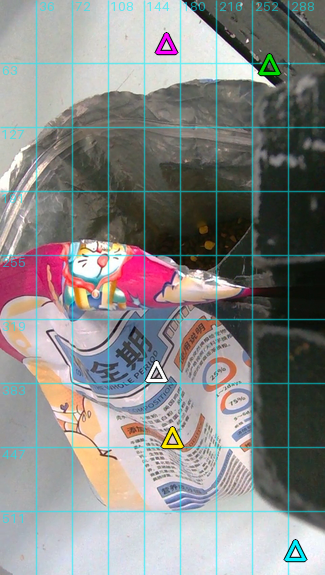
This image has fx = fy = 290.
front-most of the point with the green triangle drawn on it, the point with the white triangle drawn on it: The point with the white triangle drawn on it.
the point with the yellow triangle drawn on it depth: 0.177 m.
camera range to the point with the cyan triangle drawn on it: 0.403 m.
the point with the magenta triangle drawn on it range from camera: 0.333 m.
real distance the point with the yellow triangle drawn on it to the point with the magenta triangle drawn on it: 0.404 m.
